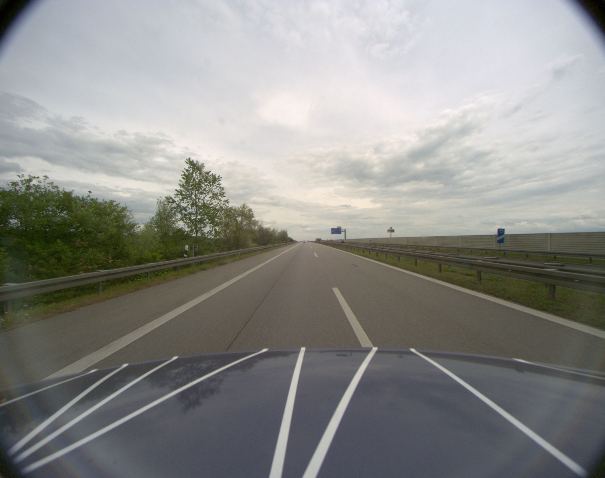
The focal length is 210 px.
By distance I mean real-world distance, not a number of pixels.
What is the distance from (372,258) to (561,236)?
1549cm

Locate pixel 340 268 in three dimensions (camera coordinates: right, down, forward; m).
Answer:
(1.96, 1.46, 11.28)

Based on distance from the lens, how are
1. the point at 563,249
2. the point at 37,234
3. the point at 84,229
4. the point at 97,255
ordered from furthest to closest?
the point at 563,249 > the point at 97,255 > the point at 84,229 > the point at 37,234

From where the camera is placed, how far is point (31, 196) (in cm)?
792

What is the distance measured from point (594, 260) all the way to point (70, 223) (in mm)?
28826

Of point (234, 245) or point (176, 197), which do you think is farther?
point (234, 245)

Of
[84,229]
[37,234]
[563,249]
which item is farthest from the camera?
[563,249]

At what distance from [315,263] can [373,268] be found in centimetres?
435

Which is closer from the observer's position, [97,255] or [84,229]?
[84,229]

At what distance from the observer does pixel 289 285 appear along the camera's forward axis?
7.68m

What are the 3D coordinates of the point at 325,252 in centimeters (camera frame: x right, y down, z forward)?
(249, 127, 2389)

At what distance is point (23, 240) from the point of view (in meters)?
7.06

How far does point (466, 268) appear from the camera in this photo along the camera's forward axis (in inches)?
267

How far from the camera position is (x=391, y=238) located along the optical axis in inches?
2006

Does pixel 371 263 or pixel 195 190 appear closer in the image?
pixel 371 263

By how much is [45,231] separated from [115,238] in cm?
211

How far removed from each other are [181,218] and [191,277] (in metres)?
12.6

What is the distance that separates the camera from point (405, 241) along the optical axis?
43.8 metres

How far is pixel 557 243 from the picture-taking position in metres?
17.1

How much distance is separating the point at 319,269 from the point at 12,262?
10864mm

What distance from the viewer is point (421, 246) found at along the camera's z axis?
3738 centimetres

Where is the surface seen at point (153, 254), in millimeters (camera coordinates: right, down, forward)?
(-8655, 736, 12255)

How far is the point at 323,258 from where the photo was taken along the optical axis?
17.7 m
